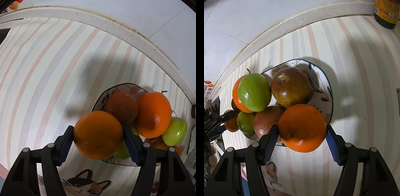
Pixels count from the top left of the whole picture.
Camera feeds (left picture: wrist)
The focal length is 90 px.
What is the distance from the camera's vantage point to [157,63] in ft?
0.73

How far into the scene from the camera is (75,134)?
96 millimetres

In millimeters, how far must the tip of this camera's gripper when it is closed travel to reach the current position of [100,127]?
39

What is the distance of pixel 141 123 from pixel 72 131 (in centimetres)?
10.2

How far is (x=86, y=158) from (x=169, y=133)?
6.69 inches

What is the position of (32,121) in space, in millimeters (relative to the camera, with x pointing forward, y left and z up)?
(144, 128, -44)

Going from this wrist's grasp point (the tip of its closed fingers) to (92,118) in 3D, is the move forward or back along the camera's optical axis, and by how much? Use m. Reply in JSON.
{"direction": "back", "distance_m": 0.032}

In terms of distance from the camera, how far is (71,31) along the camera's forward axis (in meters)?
0.18

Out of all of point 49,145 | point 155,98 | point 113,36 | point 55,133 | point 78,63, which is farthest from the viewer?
point 113,36

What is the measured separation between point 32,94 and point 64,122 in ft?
0.28

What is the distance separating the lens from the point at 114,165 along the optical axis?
0.549 feet

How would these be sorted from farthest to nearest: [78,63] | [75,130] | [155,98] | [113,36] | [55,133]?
[113,36] → [78,63] → [55,133] → [155,98] → [75,130]

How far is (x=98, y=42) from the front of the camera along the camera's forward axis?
0.19 metres

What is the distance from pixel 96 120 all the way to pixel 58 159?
0.178 ft

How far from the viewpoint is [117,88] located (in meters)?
0.16

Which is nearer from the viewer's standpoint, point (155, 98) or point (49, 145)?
point (49, 145)

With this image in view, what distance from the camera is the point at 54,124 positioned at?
154 mm

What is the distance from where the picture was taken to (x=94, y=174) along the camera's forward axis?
0.15 metres

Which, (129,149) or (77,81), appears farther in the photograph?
(77,81)

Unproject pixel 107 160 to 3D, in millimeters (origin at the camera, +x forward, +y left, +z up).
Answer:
(140, -18, -113)

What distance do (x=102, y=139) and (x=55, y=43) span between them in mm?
215

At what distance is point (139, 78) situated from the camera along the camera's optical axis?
20.5 cm

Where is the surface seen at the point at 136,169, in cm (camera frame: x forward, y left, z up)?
(17.7, -10.4, -19.1)

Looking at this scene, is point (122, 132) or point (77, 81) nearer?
point (122, 132)

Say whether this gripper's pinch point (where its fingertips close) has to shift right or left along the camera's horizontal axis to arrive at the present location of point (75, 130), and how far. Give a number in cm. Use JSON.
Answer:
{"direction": "left", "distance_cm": 2.5}

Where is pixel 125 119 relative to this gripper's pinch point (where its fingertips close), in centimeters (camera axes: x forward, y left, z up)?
(-0.6, -3.8, 1.2)
